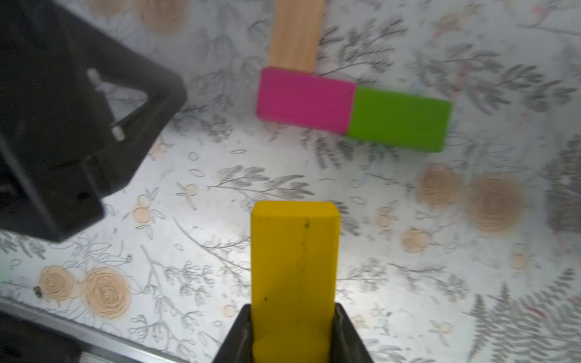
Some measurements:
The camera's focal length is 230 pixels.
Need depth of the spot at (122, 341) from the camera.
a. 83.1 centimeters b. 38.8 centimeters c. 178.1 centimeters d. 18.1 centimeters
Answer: d. 18.1 centimeters
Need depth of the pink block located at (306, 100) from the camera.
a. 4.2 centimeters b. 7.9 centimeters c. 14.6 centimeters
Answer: c. 14.6 centimeters
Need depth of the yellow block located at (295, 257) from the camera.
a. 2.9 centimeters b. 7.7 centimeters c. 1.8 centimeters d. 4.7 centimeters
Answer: b. 7.7 centimeters
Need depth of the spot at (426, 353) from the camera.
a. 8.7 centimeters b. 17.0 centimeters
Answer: b. 17.0 centimeters
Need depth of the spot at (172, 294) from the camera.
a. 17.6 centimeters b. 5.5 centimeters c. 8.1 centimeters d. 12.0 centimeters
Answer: a. 17.6 centimeters
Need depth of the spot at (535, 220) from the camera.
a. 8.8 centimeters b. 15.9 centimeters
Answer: b. 15.9 centimeters
